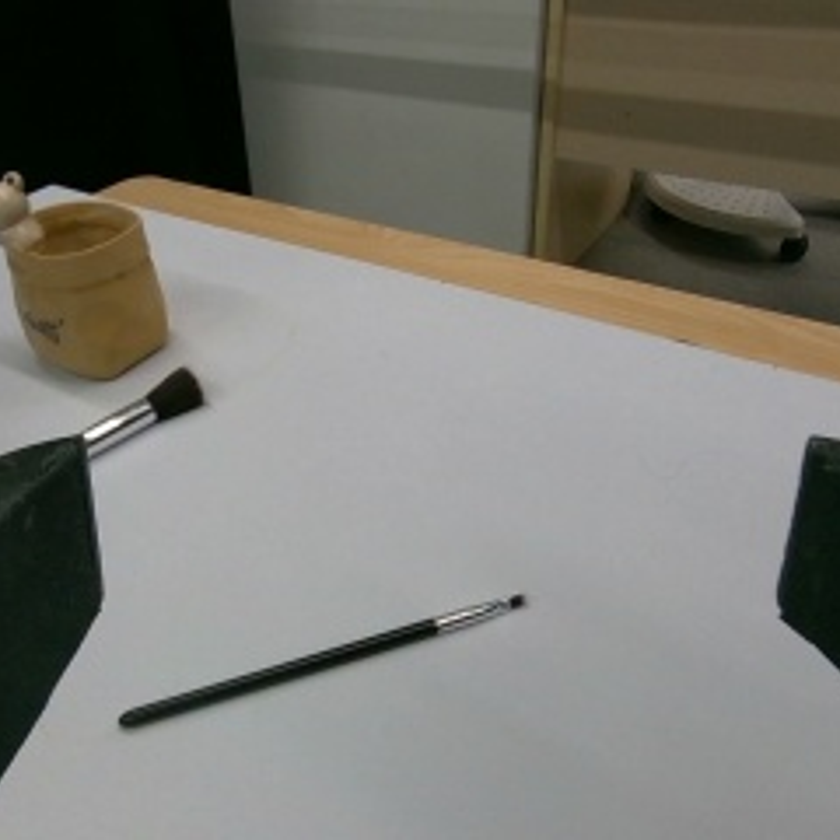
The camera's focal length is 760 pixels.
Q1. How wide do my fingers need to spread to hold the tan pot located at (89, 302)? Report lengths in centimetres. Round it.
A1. 7 centimetres

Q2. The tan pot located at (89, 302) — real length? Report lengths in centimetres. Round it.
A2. 10 centimetres

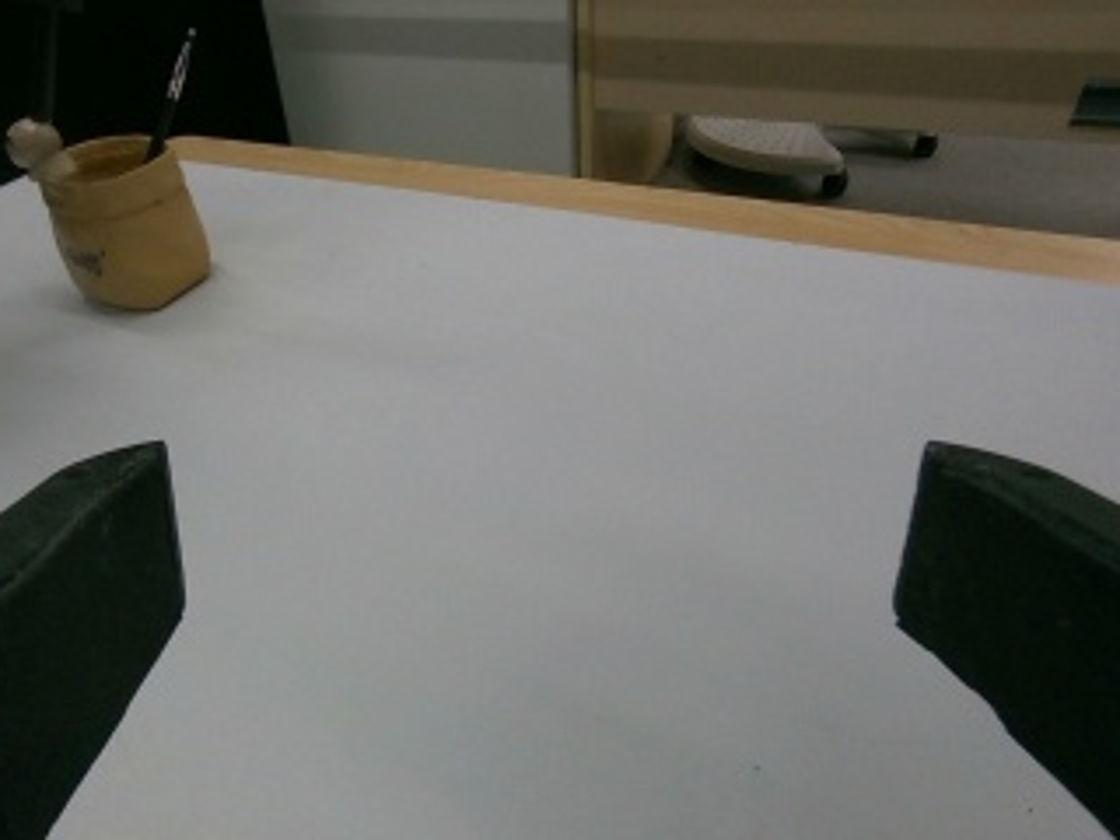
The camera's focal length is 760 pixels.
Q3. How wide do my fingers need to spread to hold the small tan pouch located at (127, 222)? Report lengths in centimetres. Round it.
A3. 7 centimetres

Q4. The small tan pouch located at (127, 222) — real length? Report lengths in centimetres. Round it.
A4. 10 centimetres

